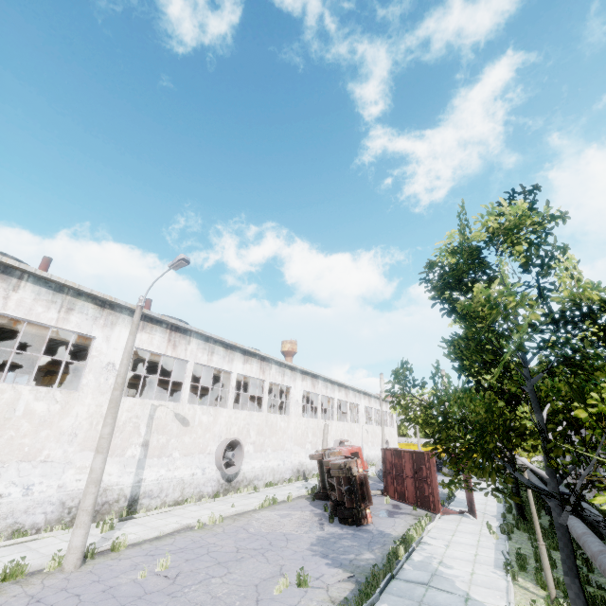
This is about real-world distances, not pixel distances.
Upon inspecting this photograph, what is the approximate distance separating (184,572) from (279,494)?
1315 cm

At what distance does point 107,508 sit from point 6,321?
32.9 feet

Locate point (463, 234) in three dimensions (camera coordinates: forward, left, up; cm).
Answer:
(648, -343, 147)

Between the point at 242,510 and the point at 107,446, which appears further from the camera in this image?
the point at 242,510

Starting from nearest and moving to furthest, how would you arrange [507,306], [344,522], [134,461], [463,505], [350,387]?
1. [507,306]
2. [344,522]
3. [134,461]
4. [463,505]
5. [350,387]

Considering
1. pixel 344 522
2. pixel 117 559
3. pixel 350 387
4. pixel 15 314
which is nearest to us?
pixel 117 559

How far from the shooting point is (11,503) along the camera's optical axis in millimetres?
11406

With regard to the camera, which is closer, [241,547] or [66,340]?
[241,547]

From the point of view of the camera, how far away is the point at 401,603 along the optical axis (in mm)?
7816

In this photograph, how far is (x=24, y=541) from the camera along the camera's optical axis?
11.0 meters

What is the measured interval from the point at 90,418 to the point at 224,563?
9080 mm

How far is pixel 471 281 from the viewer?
662 cm

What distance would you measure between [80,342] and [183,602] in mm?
14284

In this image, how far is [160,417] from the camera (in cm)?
1709

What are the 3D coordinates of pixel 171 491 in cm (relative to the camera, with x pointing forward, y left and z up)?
(1689, 731, -1053)

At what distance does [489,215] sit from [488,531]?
15341 millimetres

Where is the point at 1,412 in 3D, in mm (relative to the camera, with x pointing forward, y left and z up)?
(11594, 11539, -4185)

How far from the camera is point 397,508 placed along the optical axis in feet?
59.2

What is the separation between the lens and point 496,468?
17.2ft

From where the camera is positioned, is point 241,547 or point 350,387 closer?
point 241,547

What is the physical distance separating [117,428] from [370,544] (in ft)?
41.7

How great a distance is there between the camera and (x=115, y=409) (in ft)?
35.6

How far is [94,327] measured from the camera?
1495 centimetres
